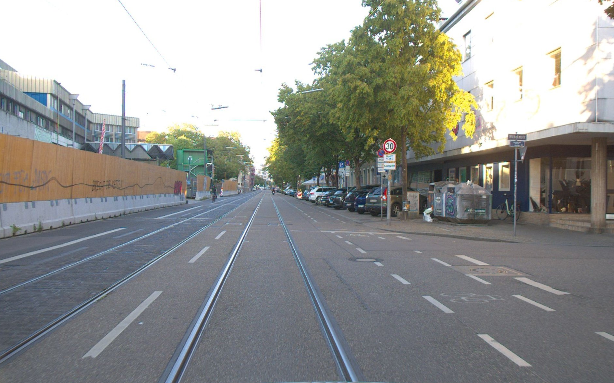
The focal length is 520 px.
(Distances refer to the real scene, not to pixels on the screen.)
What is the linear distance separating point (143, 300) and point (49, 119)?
76.1 metres

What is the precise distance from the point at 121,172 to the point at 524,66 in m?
20.9

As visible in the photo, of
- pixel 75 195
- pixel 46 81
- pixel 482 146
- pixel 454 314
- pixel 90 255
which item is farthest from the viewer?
pixel 46 81

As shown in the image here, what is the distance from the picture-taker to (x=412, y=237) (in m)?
17.6

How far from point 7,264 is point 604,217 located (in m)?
20.3

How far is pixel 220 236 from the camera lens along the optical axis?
16.6 metres

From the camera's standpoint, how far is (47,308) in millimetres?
6589

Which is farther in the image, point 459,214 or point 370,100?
point 370,100

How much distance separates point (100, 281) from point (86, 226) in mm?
13290

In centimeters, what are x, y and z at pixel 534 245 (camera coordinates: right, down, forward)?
(652, 146, 1495)

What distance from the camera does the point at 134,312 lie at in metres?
6.36

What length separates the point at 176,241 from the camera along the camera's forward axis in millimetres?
14876

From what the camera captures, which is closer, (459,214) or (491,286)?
(491,286)

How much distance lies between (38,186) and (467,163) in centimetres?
2177

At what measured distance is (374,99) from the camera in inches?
911

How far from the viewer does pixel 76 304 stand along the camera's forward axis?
687 cm

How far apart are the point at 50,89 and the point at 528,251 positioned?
78145 mm

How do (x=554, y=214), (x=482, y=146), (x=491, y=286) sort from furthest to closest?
(x=482, y=146)
(x=554, y=214)
(x=491, y=286)

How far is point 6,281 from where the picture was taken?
849 cm

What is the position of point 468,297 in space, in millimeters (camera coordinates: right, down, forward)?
(2299, 1443, 7464)

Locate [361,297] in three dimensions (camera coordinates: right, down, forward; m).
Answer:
(0.77, 1.44, 7.45)

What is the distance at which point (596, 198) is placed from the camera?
58.9ft

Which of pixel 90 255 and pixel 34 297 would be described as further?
pixel 90 255
